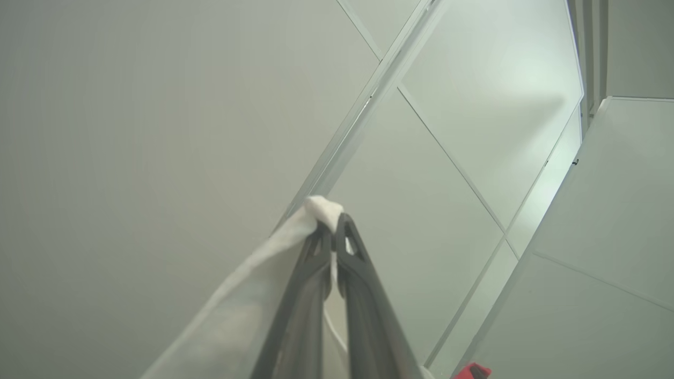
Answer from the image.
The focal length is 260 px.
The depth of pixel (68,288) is 0.39 m.
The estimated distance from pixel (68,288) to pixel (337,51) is 0.62 m.
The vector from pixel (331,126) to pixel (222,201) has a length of 0.26 m.
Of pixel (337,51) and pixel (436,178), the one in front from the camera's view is pixel (337,51).
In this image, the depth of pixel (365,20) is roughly 0.52 m.
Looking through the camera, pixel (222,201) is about 0.50 m away.
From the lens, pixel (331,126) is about 0.56 m away.
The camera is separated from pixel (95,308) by 0.42 m.
